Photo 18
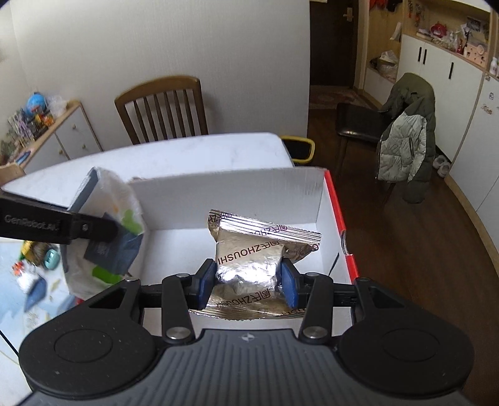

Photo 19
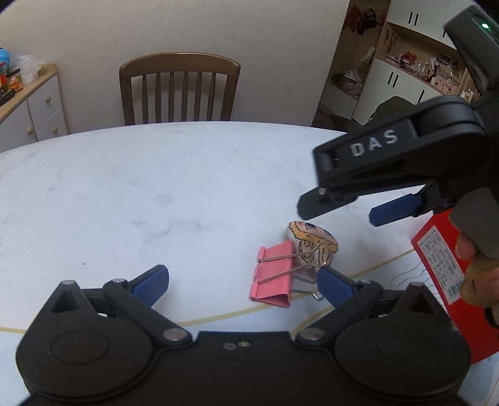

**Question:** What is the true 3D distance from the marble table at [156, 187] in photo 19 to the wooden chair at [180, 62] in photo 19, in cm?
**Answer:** 70

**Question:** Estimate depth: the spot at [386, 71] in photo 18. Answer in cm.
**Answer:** 183

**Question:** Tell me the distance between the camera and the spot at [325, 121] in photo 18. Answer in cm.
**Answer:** 203

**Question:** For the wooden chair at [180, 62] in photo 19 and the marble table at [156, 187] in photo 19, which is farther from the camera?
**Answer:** wooden chair

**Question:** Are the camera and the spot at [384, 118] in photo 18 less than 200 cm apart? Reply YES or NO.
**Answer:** YES.

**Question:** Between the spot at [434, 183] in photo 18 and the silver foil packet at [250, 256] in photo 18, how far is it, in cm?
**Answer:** 191

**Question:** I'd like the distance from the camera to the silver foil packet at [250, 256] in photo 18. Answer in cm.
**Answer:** 14

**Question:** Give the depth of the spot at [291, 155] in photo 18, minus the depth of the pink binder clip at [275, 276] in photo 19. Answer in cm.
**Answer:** 111

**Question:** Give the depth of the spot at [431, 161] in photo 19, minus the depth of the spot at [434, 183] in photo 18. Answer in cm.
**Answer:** -130

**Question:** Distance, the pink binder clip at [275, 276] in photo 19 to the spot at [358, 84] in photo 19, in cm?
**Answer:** 274

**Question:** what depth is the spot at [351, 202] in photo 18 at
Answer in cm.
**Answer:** 135

